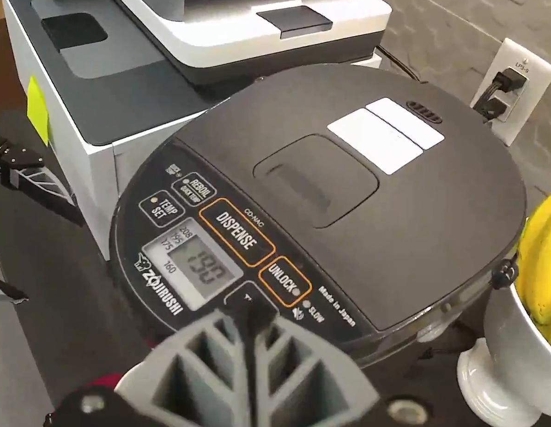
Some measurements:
The spot at pixel (281,49) nearer to the lens than the spot at pixel (477,31)?
A) Yes
B) No
Answer:
A
what is distance of the spot at pixel (159,271) to the camera
A) 12.2 cm
B) 37.6 cm
C) 66.0 cm
D) 21.4 cm
Answer:
D
please estimate depth for the spot at pixel (148,277)
A) 11.7 cm
B) 21.2 cm
Answer:
B
The spot at pixel (358,182) is less than 20 cm from camera, true?
A) No
B) Yes
Answer:
A
Let me know the depth of the spot at pixel (119,184).
A) 23.1 cm
B) 12.0 cm
C) 44.2 cm
Answer:
C
Depth estimate for the spot at pixel (213,50), please.
A) 21.0 cm
B) 40.4 cm
Answer:
B
